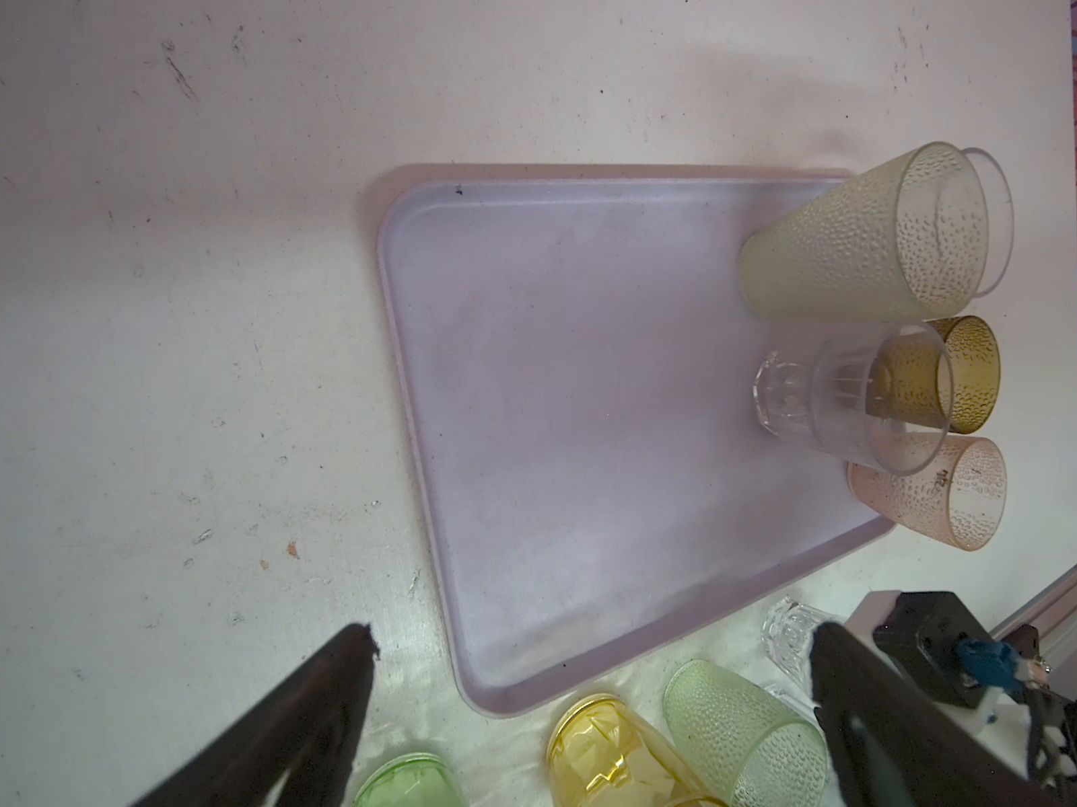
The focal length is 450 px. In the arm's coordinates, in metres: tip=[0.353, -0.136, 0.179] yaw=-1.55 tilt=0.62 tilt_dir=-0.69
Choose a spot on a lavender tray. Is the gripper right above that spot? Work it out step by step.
Lavender tray: at (570, 419)
Going straight down, the gripper lands at: (460, 494)
Offset right in the picture ≈ 0.063 m
Offset up in the picture ≈ 0.035 m
Picture right, in the arm's axes = (cos(yaw), sin(yaw)) = (cos(-1.55), sin(-1.55)) = (0.021, -1.000)
Picture up, in the arm's axes = (-sin(yaw), cos(yaw)) = (1.000, 0.021)
Move = offset right × picture right + offset up × picture up = 0.063 × (0.021, -1.000) + 0.035 × (1.000, 0.021) = (0.036, -0.062) m
Goal = tip + move = (0.353, -0.136) + (0.036, -0.062) = (0.389, -0.198) m
Distance to move = √(0.036² + (-0.062)²) = 0.072 m
Lined up (within 0.02 m)? 0.072 ≥ 0.02, so no
